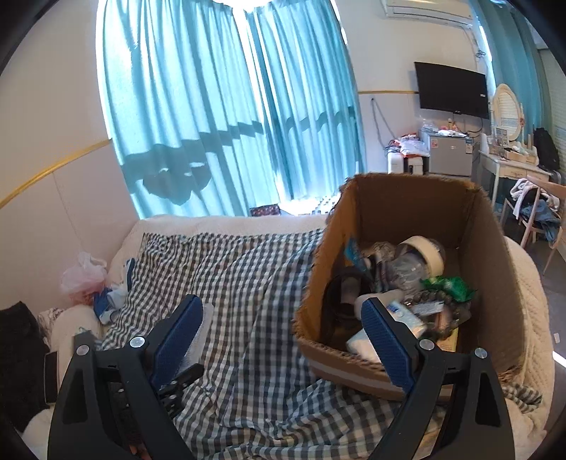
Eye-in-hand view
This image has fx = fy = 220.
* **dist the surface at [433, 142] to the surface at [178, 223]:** 167 cm
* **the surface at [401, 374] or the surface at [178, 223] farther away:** the surface at [178, 223]
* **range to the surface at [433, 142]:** 119 cm
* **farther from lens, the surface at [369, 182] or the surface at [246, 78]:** the surface at [246, 78]
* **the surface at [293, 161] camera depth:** 220 cm
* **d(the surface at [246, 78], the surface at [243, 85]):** 12 cm
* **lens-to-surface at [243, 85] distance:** 161 cm
